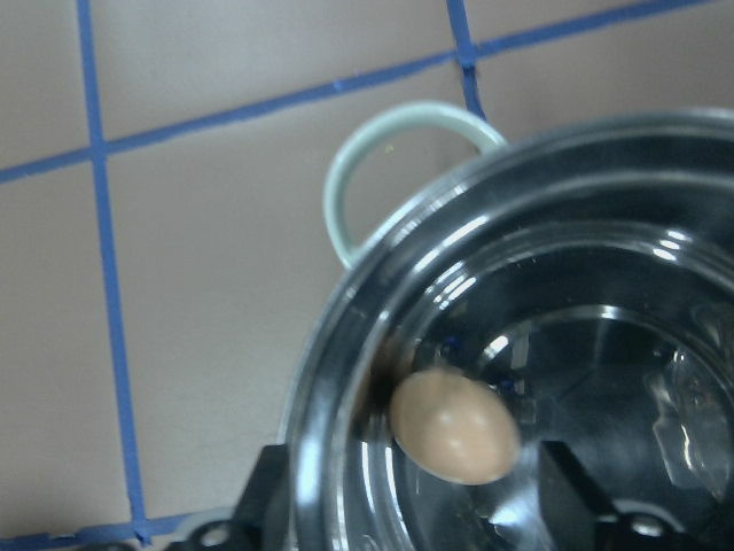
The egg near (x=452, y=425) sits 6.9 cm from the gripper's fingertips.
